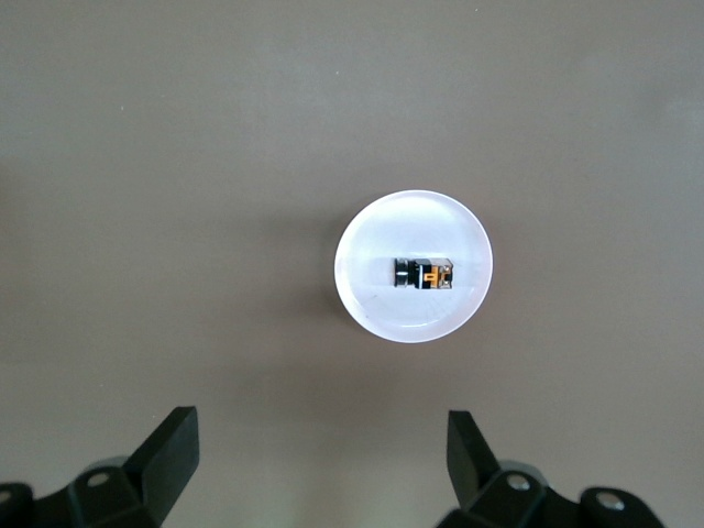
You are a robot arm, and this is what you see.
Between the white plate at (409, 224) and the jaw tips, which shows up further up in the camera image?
the white plate at (409, 224)
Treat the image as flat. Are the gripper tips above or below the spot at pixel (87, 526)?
above
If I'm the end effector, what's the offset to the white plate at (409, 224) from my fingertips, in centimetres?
right by 7.9 centimeters, up by 6.8 centimeters and forward by 34.7 centimeters
